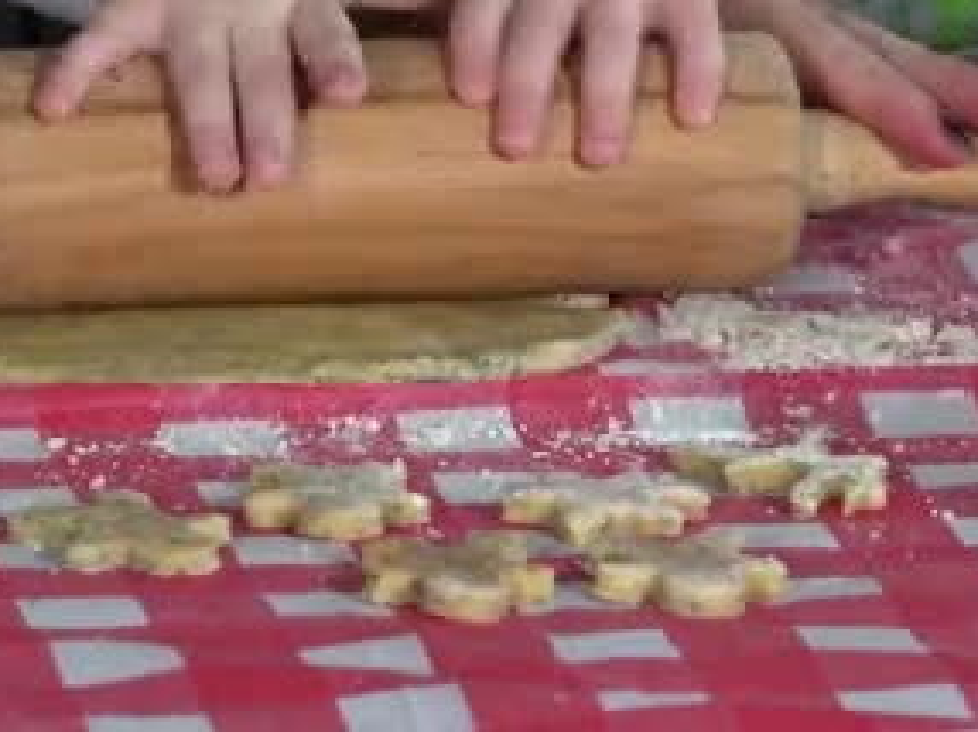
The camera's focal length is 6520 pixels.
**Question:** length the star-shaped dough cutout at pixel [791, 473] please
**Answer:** It's 0.05 metres long.

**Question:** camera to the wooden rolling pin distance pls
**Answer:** The wooden rolling pin sits about 1.76 metres away.

